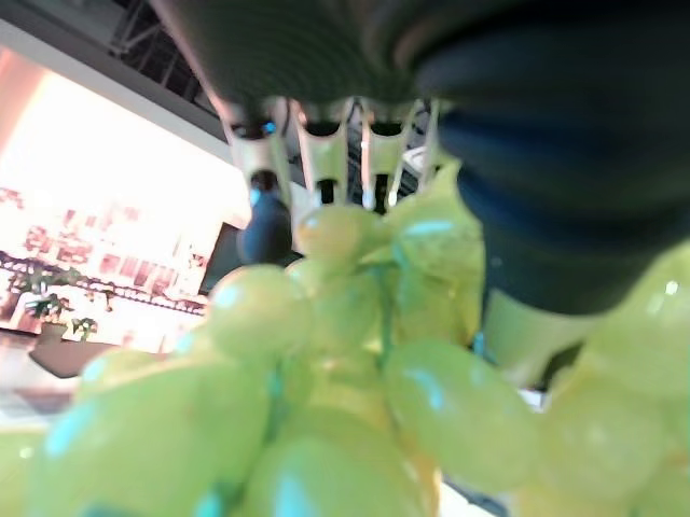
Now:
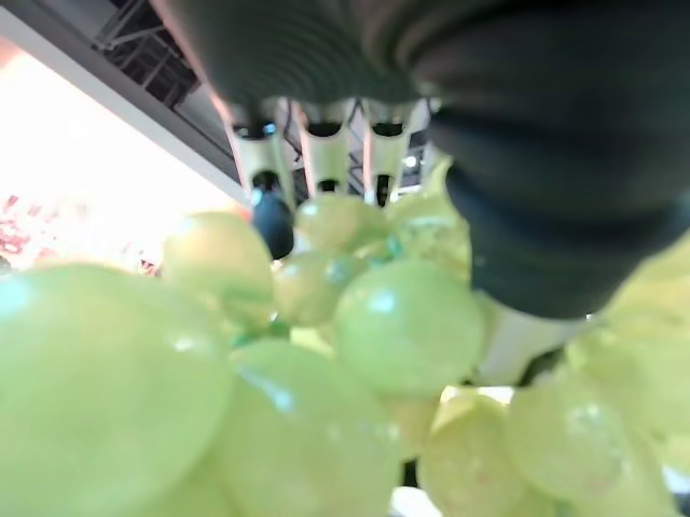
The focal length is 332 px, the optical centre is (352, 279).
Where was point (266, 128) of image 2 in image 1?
on the gripper
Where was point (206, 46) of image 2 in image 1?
on the gripper
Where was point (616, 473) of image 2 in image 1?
out of view
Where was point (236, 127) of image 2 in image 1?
on the gripper
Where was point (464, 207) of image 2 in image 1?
on the gripper
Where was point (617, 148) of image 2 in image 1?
on the gripper
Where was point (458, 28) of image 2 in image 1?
on the gripper
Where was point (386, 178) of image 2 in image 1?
on the gripper
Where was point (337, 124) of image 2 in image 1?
on the gripper
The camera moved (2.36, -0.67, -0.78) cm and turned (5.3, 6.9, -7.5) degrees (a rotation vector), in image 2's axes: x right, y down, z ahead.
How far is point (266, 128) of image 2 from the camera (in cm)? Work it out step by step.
Match in image 1: it moves with the camera, so can't triangulate
Depth ≈ 10.5 cm
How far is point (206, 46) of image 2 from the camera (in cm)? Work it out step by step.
Match in image 1: it moves with the camera, so can't triangulate
Depth ≈ 7.4 cm
